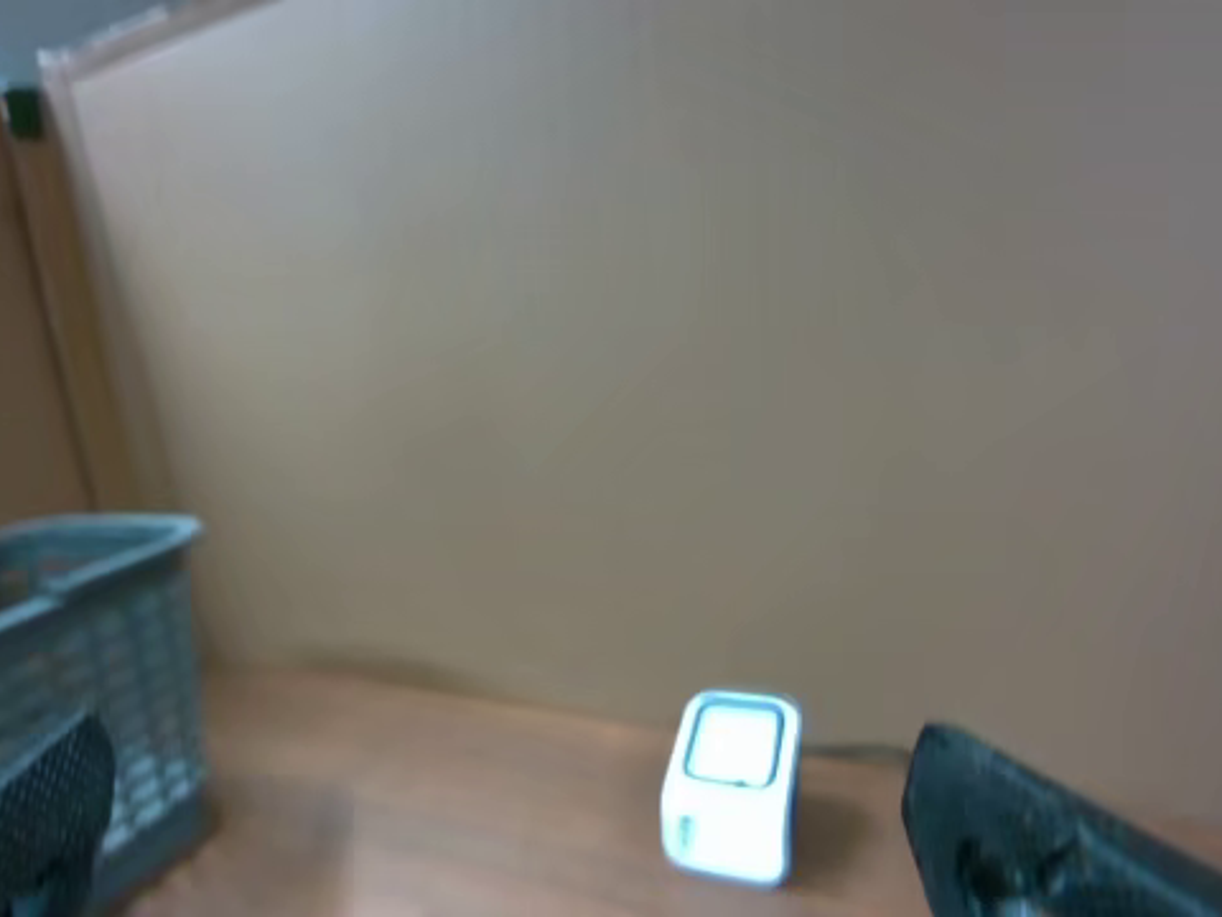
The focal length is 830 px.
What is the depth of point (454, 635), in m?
0.918
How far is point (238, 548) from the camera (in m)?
1.083
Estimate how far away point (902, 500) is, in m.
0.633
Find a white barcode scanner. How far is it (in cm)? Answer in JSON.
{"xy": [734, 760], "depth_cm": 62.0}
